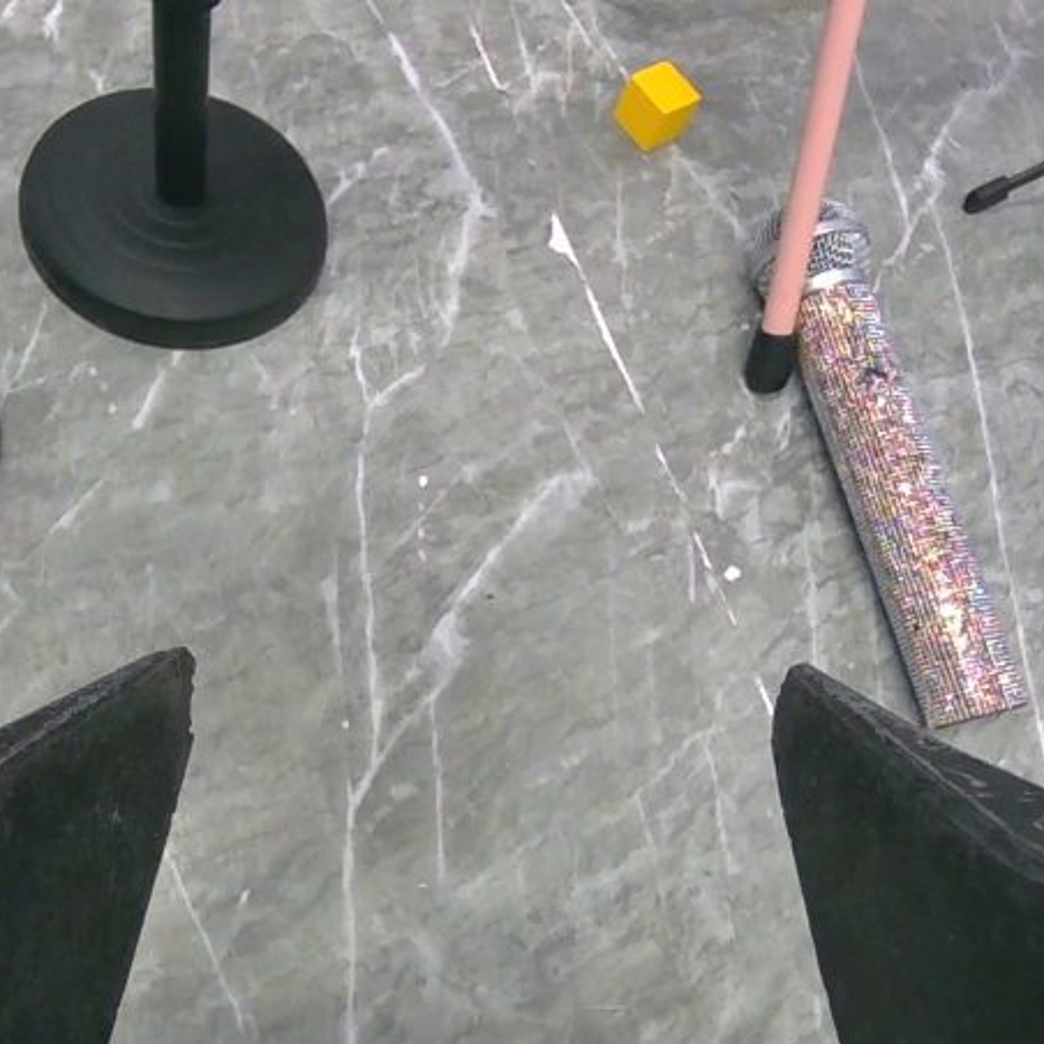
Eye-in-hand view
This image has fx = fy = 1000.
the yellow cube at 657,102 grasp width: 0.035 m
the yellow cube at 657,102 observed depth: 0.448 m
lens-to-glittery microphone distance: 0.375 m
